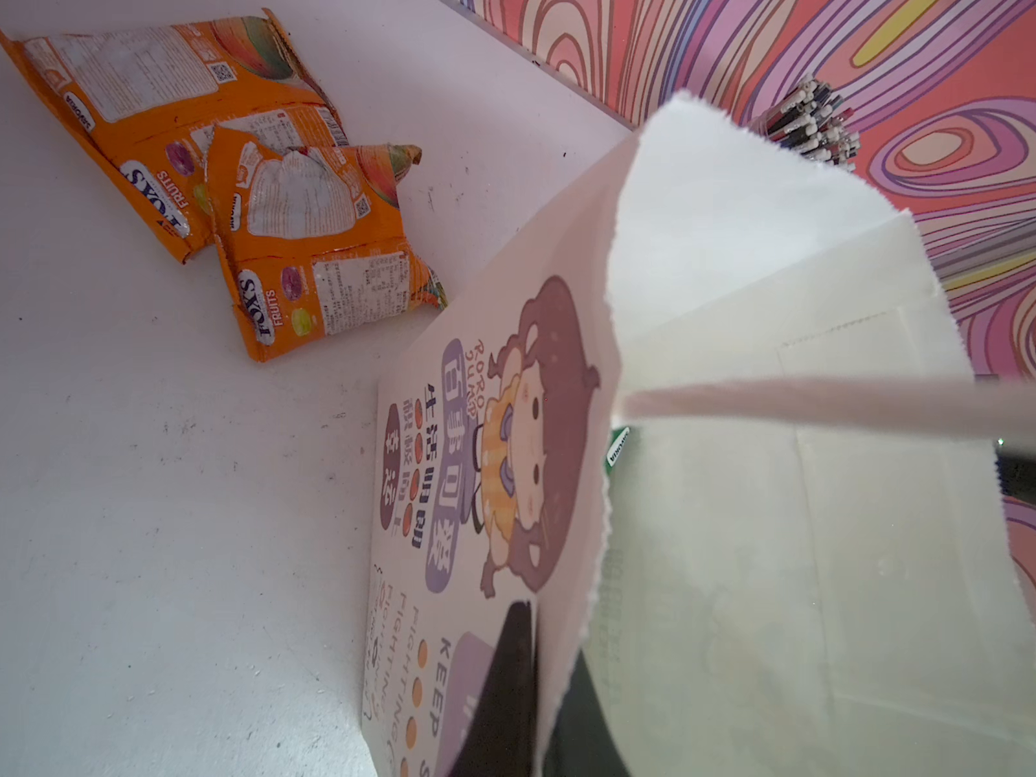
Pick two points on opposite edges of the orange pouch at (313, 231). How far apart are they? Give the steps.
Actual size: about 10.7 cm
Endpoints: (217, 248), (400, 217)
Size in pixels = sqrt((400 - 217)^2 + (248 - 217)^2) = 186 px
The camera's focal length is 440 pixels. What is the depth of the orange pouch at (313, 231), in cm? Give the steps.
Distance from the camera = focal length * actual size / size in pixels = 440 * 10.7 / 186 = 25.3 cm
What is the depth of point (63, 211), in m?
0.24
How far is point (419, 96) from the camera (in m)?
0.39
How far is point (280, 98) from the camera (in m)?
0.29
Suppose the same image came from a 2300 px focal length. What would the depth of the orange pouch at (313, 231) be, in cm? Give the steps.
Distance from the camera = focal length * actual size / size in pixels = 2300 * 10.7 / 186 = 132.3 cm
